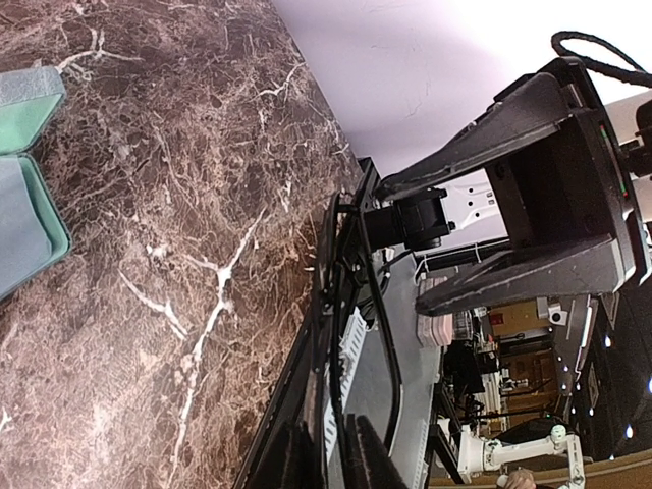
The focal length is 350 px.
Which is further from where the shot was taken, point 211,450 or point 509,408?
point 509,408

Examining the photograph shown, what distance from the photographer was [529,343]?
4.431m

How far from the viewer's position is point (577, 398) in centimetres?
404.9

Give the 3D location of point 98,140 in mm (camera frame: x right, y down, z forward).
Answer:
(-156, -75, 208)

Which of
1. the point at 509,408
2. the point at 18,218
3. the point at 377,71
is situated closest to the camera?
the point at 18,218

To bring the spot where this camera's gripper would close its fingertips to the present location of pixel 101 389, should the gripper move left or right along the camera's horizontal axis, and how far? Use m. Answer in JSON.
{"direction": "left", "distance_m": 0.136}

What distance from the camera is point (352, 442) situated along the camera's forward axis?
74mm

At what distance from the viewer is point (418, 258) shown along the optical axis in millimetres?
820

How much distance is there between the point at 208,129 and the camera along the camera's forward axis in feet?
1.028

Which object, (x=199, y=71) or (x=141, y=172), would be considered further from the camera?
(x=199, y=71)

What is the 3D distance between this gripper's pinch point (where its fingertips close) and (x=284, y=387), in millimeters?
252

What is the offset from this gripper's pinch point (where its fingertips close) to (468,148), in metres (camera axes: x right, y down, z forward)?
(0.048, -0.087, 0.015)

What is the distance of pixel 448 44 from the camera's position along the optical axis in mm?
523

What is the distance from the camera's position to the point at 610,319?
4.150 meters

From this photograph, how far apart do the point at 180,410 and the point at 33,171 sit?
0.187 metres

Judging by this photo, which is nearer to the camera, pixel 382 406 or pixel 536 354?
pixel 382 406

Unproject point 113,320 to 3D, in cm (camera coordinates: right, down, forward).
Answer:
(-13.2, 4.8, 19.7)

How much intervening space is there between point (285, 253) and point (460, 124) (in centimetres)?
47.1

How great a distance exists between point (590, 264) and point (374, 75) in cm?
59.9

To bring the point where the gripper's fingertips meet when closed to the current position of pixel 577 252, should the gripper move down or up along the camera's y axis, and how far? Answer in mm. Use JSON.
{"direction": "up", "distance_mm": 52}

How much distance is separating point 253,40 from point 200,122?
7.88 inches

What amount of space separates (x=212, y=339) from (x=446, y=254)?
0.665m

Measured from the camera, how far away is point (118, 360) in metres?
0.192

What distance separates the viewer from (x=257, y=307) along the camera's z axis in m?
0.322

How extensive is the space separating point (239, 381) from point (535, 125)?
27.8 centimetres

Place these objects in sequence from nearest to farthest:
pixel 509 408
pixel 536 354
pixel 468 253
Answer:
pixel 468 253 → pixel 509 408 → pixel 536 354

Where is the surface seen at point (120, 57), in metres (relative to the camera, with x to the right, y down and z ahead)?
(-0.164, -0.157, 0.231)
